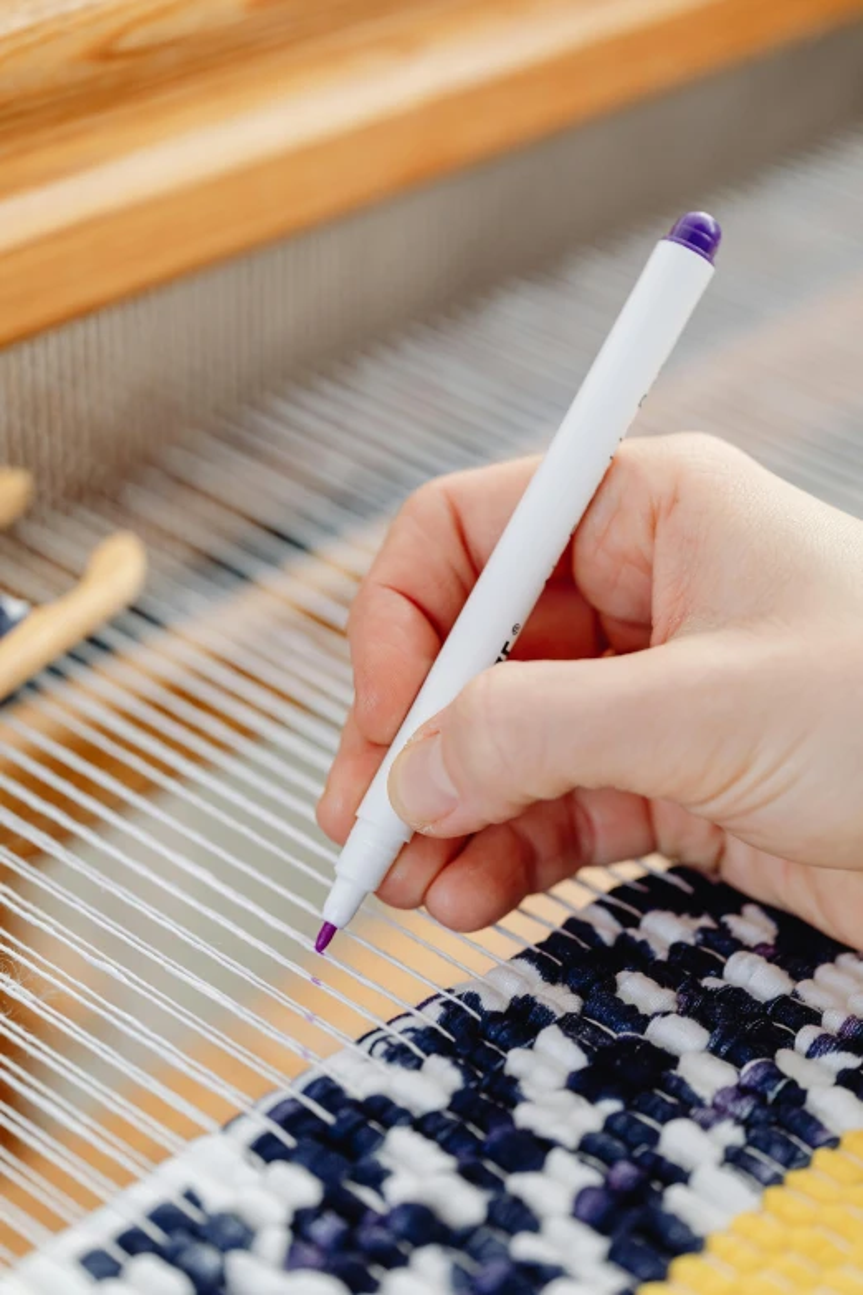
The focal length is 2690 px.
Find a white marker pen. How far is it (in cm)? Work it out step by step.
Pixel: (539, 530)
Edge pixels: (316, 946), (708, 217)
Size in pixels = √((708 - 316)² + (946 - 217)²) = 828 px
Real size ≈ 13.2 cm
Depth = focal length × real size / size in pixels = 2690 × 13.2 / 828 = 42.9 cm
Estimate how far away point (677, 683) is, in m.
0.39
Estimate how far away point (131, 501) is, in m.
0.56
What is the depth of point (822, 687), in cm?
38.8
